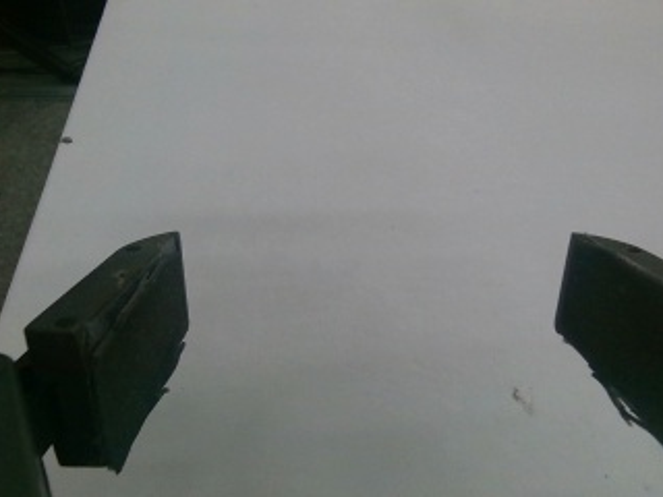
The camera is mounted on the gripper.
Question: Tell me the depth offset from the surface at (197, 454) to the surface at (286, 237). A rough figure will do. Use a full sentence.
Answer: Taking the surface at (197, 454) as the reference, the surface at (286, 237) is farther away by 5 centimeters.

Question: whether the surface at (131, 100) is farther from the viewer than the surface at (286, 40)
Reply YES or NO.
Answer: NO.

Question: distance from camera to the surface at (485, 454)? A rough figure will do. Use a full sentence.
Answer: Measured from the camera, the surface at (485, 454) is 13 centimeters away.

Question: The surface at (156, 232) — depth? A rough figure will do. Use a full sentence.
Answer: The depth of the surface at (156, 232) is 16 centimeters.

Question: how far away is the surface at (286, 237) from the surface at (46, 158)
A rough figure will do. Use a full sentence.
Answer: The real-world distance between the surface at (46, 158) and the surface at (286, 237) is approximately 125 centimeters.

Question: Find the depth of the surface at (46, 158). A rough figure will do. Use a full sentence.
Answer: The range from the camera to the surface at (46, 158) is 116 centimeters.

